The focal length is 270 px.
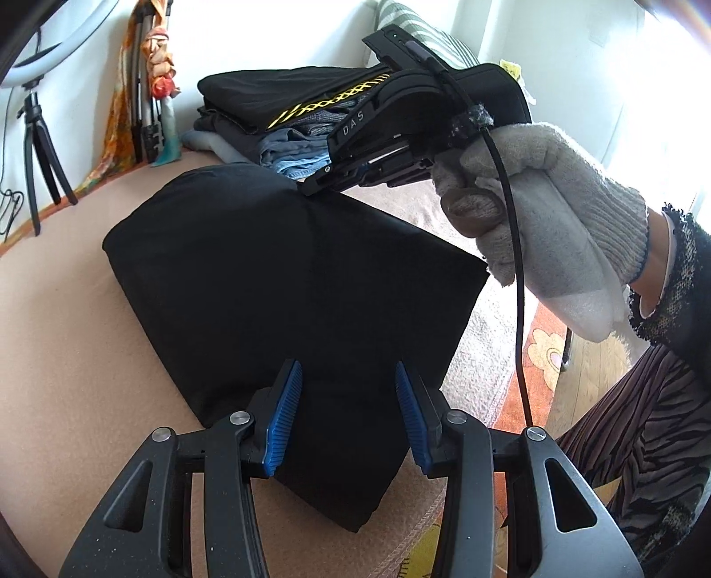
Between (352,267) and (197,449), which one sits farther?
(352,267)

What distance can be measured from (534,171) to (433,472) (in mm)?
144

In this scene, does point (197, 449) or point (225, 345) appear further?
point (225, 345)

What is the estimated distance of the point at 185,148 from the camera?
1.212 feet

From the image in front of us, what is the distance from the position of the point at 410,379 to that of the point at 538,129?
0.457 ft

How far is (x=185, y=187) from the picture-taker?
0.646ft

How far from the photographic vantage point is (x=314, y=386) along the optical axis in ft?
0.419

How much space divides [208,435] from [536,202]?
0.553 ft

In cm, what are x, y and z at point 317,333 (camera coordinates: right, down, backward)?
(-1.8, 2.0, -14.4)

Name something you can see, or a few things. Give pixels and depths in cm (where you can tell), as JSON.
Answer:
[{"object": "patterned rug", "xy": [542, 356], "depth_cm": 18.5}, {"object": "black pants", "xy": [289, 276], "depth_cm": 16.3}, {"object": "beige blanket", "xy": [67, 334]}]

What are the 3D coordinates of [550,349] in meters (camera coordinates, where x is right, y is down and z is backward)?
(0.177, 0.048, -0.192)

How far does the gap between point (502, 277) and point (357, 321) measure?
0.087m

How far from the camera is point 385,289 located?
0.163 metres

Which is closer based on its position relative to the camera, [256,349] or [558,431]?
[256,349]

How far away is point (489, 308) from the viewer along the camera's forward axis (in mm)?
210

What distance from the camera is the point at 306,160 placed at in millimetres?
314

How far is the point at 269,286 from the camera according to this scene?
15.7 cm

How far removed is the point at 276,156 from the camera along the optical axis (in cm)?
28.2
